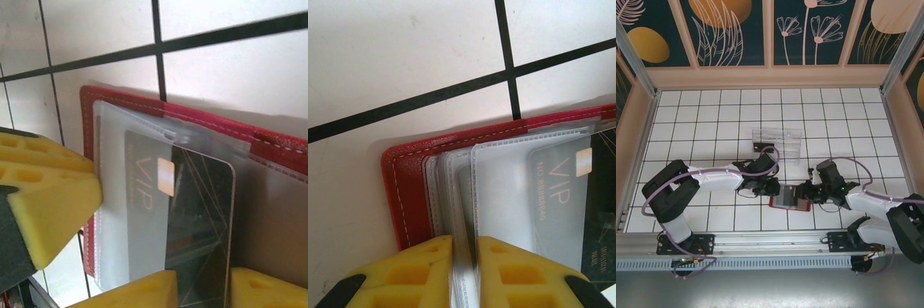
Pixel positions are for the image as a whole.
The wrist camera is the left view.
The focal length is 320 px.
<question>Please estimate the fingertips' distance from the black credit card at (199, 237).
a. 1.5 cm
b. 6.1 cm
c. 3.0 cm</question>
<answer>a.</answer>
